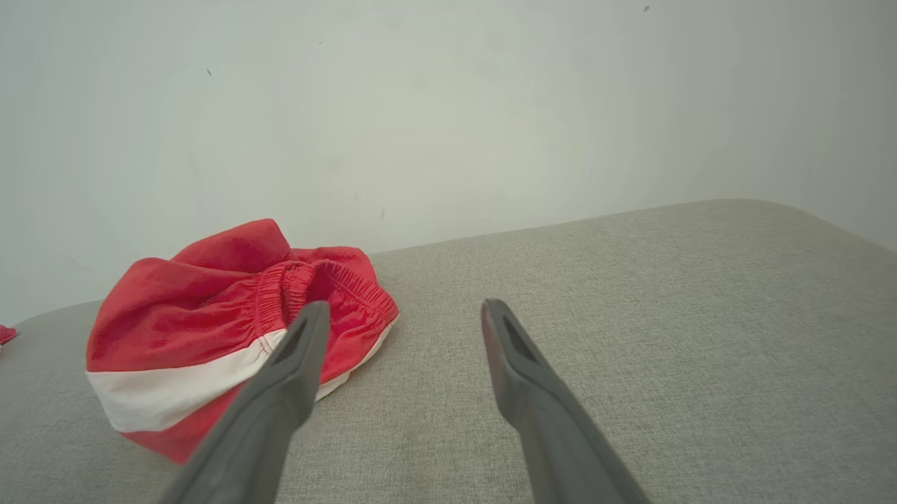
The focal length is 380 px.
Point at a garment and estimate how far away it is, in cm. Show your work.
Pixel: (217, 319)
Edges: (94, 392), (371, 264)
Size in the image = √((371 − 94)² + (392 − 264)²) = 305 px
True size ≈ 19.8 cm
Distance = focal length × true size ÷ size in the image = 380 × 19.8 ÷ 305 = 24.7 cm
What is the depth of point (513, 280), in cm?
33.0
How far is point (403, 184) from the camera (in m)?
0.577
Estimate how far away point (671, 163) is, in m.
0.538
